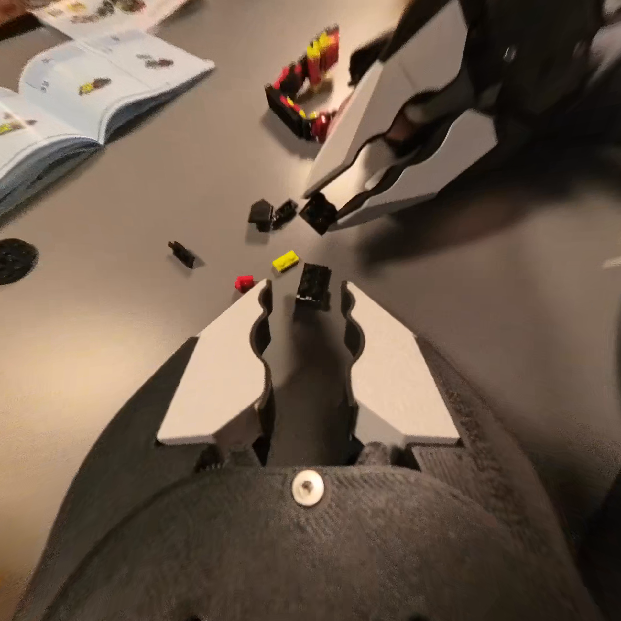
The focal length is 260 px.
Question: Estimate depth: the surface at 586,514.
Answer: 0.129m

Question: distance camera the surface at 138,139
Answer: 0.211m

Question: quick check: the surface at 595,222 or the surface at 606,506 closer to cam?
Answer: the surface at 606,506

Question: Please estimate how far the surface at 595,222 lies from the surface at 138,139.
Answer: 0.363m

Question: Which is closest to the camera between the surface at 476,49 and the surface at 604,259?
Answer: the surface at 476,49

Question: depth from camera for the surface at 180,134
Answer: 0.216m

